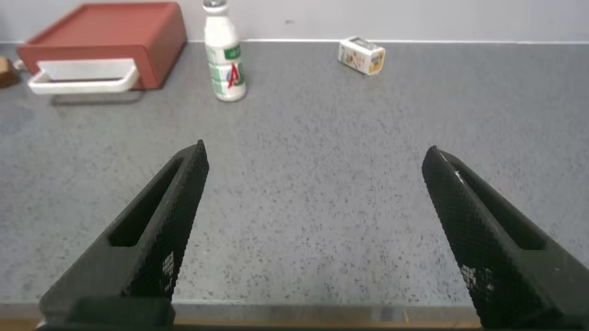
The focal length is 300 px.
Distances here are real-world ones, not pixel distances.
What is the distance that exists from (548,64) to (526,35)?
11.8 cm

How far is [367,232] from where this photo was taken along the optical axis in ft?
1.13

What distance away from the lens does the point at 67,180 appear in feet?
1.30

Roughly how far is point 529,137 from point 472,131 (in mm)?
84

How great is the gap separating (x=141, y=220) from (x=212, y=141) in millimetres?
368

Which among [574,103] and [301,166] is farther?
[574,103]

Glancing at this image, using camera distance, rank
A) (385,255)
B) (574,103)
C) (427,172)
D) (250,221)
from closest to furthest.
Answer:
(427,172)
(385,255)
(250,221)
(574,103)

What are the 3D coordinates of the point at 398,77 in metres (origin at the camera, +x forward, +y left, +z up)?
(0.541, -0.194, 0.166)

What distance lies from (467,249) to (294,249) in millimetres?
249

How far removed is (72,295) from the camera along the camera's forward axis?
2.49 inches

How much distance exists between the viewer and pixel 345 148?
436 millimetres

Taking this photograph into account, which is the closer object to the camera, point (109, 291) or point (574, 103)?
point (109, 291)

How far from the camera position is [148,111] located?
49.1 centimetres

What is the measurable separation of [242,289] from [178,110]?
0.32 metres

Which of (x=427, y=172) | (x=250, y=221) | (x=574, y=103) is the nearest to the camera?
(x=427, y=172)

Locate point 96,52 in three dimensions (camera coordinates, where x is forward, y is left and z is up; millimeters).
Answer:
(502, 333, 197)

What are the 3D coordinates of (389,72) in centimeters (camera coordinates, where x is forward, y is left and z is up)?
(55.3, -18.1, 18.0)

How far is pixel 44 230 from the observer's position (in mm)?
348

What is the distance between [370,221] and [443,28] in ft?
1.68

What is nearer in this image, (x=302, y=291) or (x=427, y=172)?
(x=427, y=172)

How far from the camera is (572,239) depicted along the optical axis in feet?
1.16

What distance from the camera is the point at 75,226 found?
35.1cm

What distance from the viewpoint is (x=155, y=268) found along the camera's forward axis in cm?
7.7
